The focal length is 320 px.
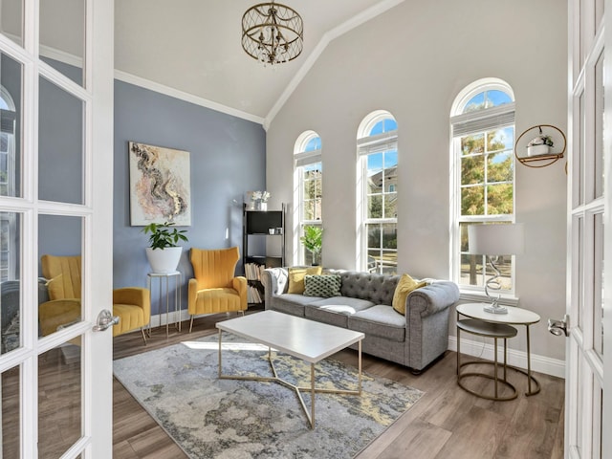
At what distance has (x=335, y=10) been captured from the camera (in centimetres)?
412

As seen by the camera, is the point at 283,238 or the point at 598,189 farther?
the point at 283,238

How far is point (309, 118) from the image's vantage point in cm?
498

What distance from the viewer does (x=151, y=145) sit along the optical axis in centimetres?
425

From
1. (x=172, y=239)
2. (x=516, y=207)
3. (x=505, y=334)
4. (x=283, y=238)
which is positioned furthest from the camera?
(x=283, y=238)

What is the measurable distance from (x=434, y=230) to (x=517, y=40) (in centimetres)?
198

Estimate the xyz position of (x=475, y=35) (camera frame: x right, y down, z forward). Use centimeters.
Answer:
(175, -200, 333)

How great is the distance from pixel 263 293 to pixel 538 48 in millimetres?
4480

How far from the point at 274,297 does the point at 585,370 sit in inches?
141

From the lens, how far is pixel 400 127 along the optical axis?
3902 mm

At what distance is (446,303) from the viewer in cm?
307

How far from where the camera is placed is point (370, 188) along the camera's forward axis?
14.3 feet

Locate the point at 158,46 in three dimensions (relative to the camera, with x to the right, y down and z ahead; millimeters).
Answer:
(-1797, -2227, 3922)

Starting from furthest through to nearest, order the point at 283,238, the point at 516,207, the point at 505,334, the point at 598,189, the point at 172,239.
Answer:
the point at 283,238 > the point at 172,239 > the point at 516,207 > the point at 505,334 > the point at 598,189

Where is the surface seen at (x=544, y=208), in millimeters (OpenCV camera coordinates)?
(2165, -187, 2926)

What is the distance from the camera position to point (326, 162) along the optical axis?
4.71 m

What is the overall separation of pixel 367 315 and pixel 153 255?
265cm

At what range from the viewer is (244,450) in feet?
6.21

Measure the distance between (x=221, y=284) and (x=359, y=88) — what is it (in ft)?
11.1

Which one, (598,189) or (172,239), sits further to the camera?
(172,239)

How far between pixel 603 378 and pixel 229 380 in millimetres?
2688

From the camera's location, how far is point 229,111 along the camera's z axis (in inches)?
201

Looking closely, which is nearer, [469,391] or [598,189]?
[598,189]
